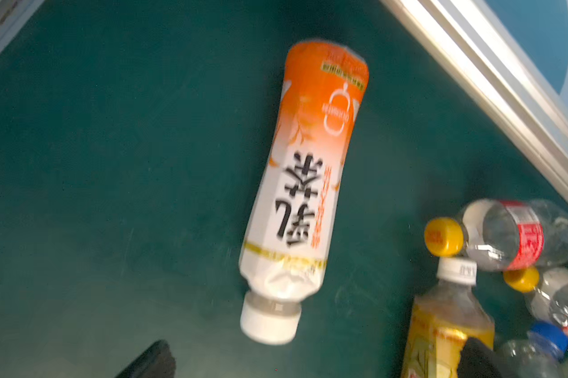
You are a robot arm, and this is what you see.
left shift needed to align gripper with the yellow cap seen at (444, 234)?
no
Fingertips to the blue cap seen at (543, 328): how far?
13.4 inches
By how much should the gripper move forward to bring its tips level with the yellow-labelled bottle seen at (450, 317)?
4.0 inches
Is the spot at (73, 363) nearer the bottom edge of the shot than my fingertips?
yes
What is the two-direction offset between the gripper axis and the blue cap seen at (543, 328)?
right: 9.4 inches; down: 7.6 inches
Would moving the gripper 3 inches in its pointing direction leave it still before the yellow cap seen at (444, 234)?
yes
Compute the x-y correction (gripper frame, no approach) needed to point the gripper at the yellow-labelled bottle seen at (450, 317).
right: 4.3 inches; down: 4.7 inches
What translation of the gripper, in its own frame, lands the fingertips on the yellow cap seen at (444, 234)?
right: 4.3 inches; down: 2.8 inches; forward: 5.5 inches
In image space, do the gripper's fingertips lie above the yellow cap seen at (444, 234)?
no
